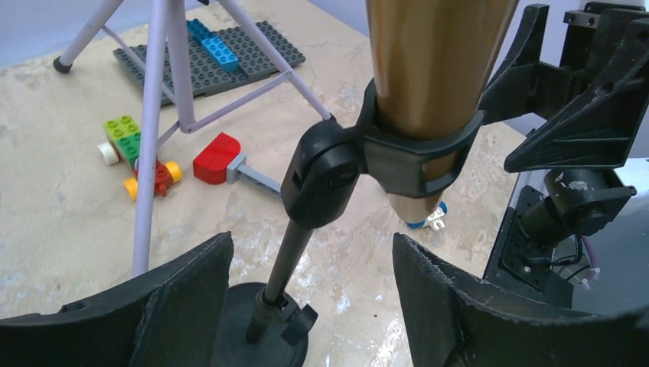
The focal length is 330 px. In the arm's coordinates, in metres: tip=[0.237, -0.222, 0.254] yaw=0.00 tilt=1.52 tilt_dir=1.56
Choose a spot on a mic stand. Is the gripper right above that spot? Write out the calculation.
Mic stand: pixel (320, 174)
Going straight down, the gripper lands at: (311, 240)
Gap right in the picture ≈ -0.008 m, ignoring height (the point only appears right of the landing spot because of the viewpoint)
Gap up in the picture ≈ -0.005 m, ignoring height (the point only appears above the landing spot because of the viewpoint)
Picture right, in the arm's axes = (cos(yaw), sin(yaw)) = (cos(0.00), sin(0.00)) = (1.000, 0.000)
Picture up, in the arm's axes = (-sin(yaw), cos(yaw)) = (0.000, 1.000)
Move = gap right · picture right + gap up · picture up = -0.008 · (1.000, 0.000) + (-0.005) · (0.000, 1.000) = (-0.008, -0.005) m
New position = tip + move = (0.237, -0.222) + (-0.008, -0.005) = (0.229, -0.227) m
Distance to move = √((-0.008)² + (-0.005)²) = 0.009 m
Lined up (within 0.02 m)? 0.009 < 0.02, so yes
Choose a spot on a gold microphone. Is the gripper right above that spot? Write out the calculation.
Gold microphone: pixel (432, 60)
Going straight down, the gripper lands at: (311, 240)
Gap right in the picture ≈ 0.011 m
Gap up in the picture ≈ 0.001 m
Picture right, in the arm's axes = (cos(yaw), sin(yaw)) = (cos(0.00), sin(0.00)) = (1.000, 0.000)
Picture up, in the arm's axes = (-sin(yaw), cos(yaw)) = (0.000, 1.000)
Move = gap right · picture right + gap up · picture up = 0.011 · (1.000, 0.000) + 0.001 · (0.000, 1.000) = (0.011, 0.001) m
New position = tip + move = (0.237, -0.222) + (0.011, 0.001) = (0.248, -0.221) m
Distance to move = √(0.011² + 0.001²) = 0.011 m
Lined up (within 0.02 m)? 0.011 < 0.02, so yes
